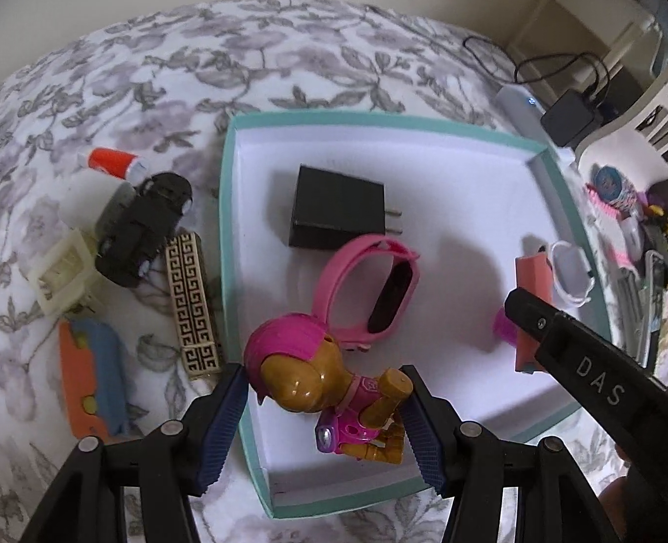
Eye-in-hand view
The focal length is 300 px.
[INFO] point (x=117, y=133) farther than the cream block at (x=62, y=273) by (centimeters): 6
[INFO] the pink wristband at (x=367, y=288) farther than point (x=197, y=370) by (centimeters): 4
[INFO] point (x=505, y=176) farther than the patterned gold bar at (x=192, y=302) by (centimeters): 9
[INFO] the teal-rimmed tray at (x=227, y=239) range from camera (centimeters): 15
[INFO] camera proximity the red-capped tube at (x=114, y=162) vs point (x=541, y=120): red-capped tube at (x=114, y=162)
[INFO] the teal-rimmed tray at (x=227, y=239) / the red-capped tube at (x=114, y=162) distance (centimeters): 11
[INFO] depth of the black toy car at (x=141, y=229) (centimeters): 14
